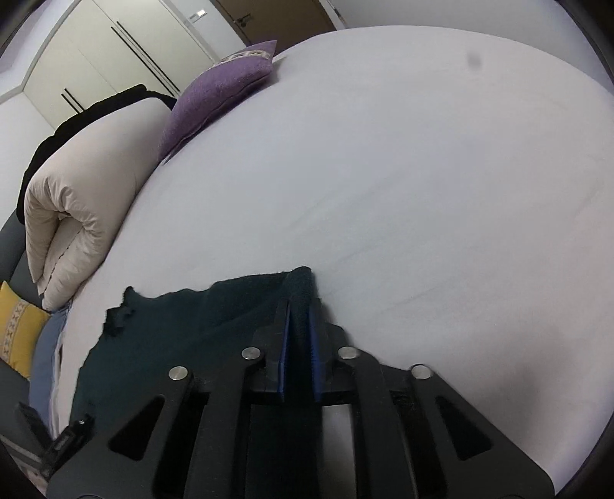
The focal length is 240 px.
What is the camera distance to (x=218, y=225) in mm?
218

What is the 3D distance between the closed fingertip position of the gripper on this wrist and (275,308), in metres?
0.016

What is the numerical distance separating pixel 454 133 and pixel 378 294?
0.128m

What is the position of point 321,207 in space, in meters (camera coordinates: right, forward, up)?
(0.013, 0.159, 0.027)

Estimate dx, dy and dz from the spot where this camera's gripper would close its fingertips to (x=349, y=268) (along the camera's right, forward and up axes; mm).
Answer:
(25, -4, 25)

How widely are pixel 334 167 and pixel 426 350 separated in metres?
0.141

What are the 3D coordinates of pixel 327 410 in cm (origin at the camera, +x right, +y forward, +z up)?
(1.2, 9.0, -7.4)

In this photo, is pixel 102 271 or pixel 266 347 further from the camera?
pixel 102 271

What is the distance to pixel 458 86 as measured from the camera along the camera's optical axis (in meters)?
0.149

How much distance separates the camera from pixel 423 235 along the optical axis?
111 mm

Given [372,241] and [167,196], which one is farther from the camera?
[167,196]

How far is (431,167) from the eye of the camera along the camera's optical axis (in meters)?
0.128

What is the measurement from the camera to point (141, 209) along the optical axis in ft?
1.461

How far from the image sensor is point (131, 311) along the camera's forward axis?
0.213 metres

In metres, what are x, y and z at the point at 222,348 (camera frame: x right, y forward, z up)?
(-0.048, 0.131, -0.062)

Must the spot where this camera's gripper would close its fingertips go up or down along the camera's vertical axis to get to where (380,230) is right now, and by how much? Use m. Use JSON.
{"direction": "up", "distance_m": 0.046}

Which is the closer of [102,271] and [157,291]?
[157,291]

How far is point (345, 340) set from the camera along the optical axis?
0.087 metres

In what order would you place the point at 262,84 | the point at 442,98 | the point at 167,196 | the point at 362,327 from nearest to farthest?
the point at 362,327, the point at 442,98, the point at 167,196, the point at 262,84

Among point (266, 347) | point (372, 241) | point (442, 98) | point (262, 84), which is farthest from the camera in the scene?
point (262, 84)

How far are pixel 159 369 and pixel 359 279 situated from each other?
0.165m

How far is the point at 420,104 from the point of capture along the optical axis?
6.39 inches

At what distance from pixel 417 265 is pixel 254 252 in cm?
11.1

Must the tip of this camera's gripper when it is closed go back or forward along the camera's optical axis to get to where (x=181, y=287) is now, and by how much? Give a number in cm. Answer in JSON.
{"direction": "forward", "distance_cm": 7.0}

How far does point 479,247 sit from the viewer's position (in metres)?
0.091

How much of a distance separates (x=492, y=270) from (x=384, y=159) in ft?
0.343

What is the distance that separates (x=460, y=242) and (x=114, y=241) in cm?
66.9
